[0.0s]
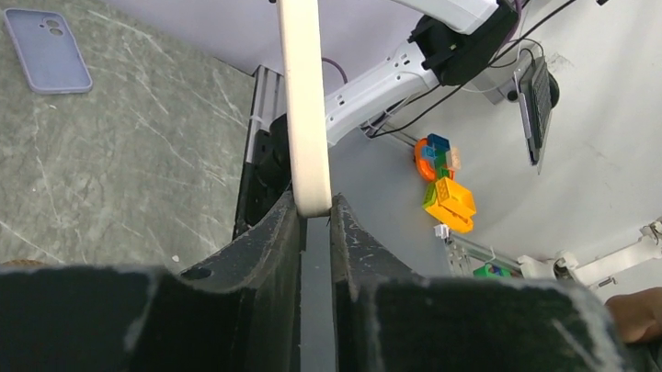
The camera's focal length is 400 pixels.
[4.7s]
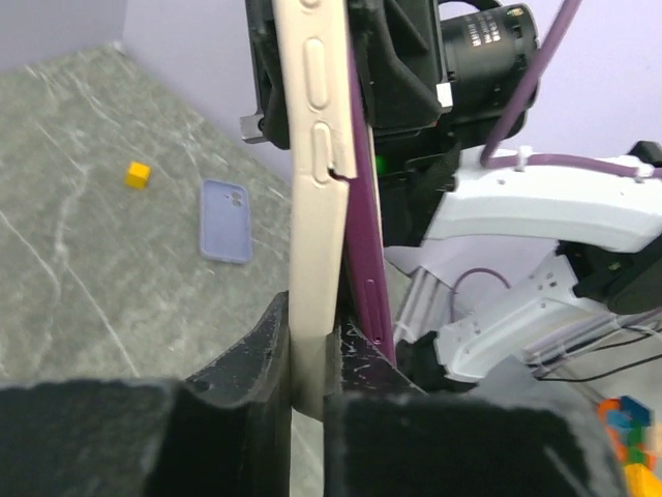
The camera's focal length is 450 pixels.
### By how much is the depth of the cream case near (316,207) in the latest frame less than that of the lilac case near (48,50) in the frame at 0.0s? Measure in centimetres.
47.7 centimeters

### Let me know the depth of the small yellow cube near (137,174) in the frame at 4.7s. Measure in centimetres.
about 63.2 centimeters

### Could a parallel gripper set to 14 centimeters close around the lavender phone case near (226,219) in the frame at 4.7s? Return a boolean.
true

